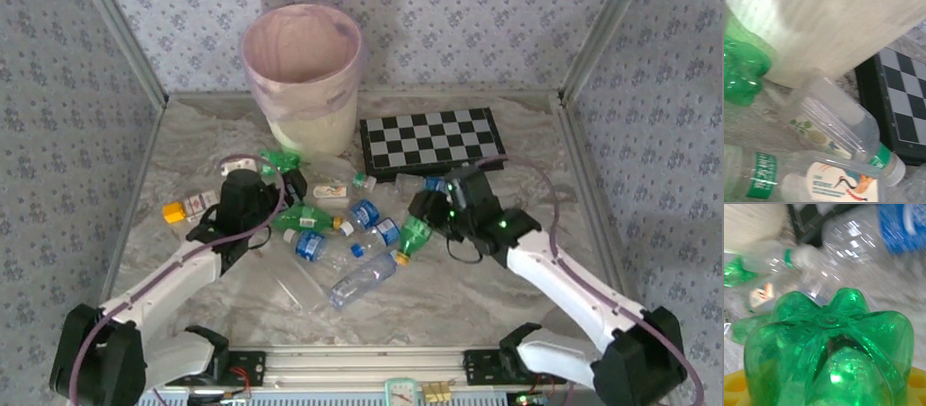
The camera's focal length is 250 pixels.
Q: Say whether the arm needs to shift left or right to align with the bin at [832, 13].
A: right
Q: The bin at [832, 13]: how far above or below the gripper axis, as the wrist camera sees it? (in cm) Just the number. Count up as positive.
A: 5.5
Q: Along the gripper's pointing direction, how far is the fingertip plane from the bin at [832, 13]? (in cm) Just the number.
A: 14.6
